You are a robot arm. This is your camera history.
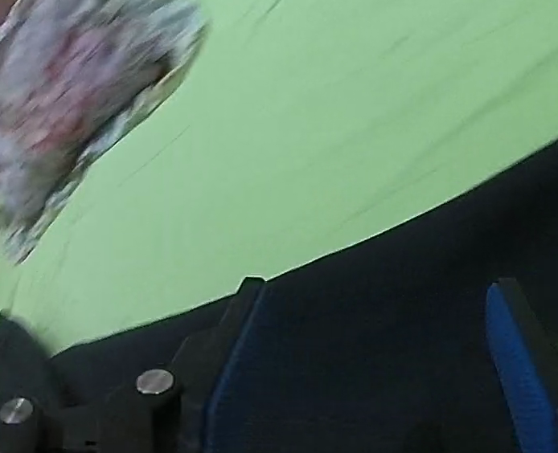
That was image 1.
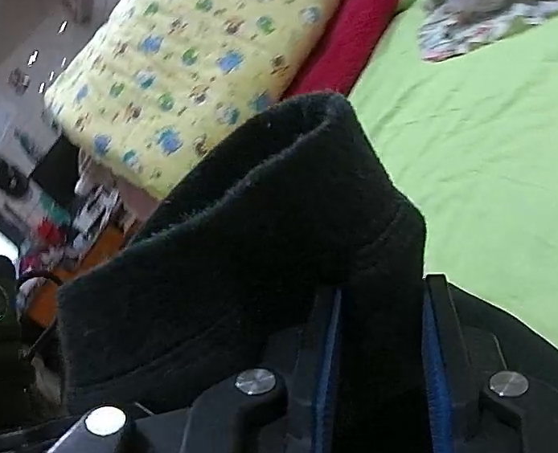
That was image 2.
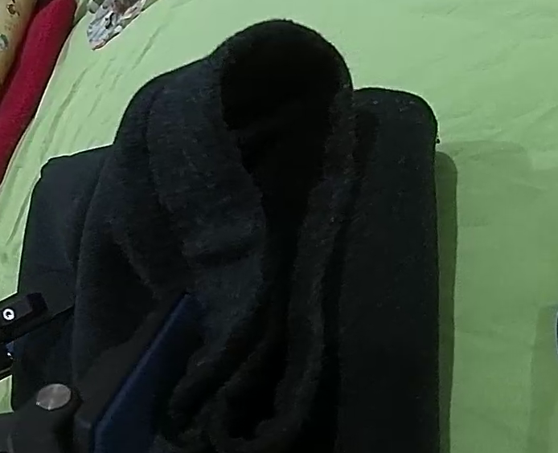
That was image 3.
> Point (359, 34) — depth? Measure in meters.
0.236 meters.
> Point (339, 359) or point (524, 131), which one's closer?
Point (339, 359).
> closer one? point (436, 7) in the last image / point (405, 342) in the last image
Point (405, 342) in the last image.
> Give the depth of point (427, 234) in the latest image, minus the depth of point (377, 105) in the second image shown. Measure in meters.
-0.438 meters.
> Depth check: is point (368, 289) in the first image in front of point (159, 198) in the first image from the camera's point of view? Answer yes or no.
Yes.
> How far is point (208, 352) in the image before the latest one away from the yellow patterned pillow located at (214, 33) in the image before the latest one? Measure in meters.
0.631 meters.
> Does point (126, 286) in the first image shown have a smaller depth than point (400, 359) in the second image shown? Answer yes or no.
No.
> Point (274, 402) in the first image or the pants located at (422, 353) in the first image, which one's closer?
The pants located at (422, 353) in the first image.
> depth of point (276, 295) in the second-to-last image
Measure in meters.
0.124 meters.
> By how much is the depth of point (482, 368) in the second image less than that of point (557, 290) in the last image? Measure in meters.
0.026 meters.
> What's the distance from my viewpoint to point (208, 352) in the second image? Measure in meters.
0.126 meters.
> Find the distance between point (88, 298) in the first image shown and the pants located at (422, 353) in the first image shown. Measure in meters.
0.389 meters.
